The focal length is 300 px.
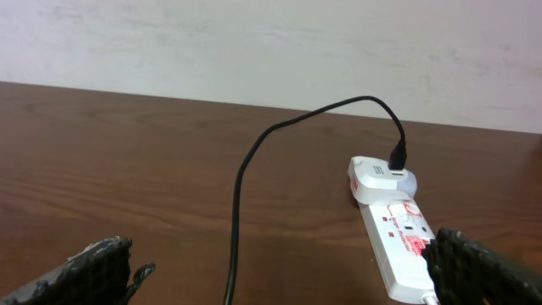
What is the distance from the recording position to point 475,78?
0.565m

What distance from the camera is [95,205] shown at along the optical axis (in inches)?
13.58

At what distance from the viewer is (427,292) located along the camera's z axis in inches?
10.22

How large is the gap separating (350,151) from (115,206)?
35.0 centimetres

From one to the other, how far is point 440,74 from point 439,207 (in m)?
0.301

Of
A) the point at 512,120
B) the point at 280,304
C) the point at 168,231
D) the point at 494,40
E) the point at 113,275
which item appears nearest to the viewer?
the point at 113,275

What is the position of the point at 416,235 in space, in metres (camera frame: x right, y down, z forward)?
(0.148, 0.085, 0.307)

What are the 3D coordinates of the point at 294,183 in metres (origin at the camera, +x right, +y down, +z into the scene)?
(0.031, 0.042, 0.408)

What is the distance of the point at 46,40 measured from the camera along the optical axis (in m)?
0.568

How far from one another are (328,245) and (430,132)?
389 millimetres

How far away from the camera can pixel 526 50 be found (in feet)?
1.751

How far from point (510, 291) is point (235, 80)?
0.573m

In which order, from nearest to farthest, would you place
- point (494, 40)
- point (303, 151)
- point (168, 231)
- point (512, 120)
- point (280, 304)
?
1. point (280, 304)
2. point (168, 231)
3. point (303, 151)
4. point (494, 40)
5. point (512, 120)

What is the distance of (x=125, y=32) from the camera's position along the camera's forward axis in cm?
55.7

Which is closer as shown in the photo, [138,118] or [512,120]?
[138,118]

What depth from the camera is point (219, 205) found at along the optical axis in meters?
0.361

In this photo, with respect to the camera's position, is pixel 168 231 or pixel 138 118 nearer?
pixel 168 231

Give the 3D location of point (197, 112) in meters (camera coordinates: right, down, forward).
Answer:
(-0.141, -0.078, 0.579)

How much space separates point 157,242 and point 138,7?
17.07 inches

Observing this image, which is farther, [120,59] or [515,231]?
[120,59]

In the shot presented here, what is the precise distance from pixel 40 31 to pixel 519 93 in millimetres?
918

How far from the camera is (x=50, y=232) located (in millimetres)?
307

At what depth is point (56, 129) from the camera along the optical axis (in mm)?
483
